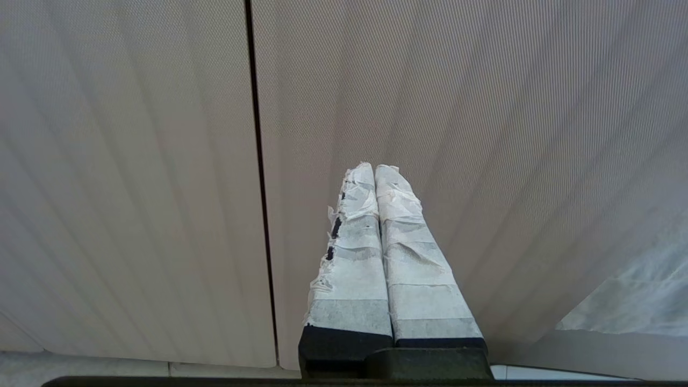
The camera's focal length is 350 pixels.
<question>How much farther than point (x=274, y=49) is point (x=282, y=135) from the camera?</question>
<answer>47 millimeters</answer>
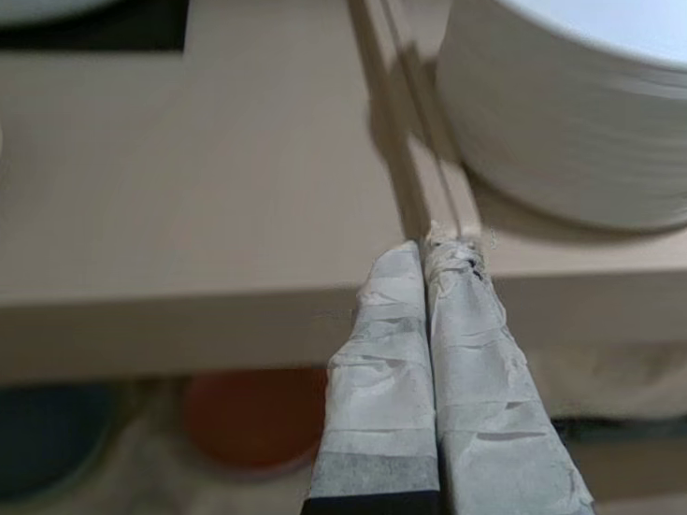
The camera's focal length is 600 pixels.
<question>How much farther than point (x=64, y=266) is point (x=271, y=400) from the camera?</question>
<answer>394 millimeters</answer>
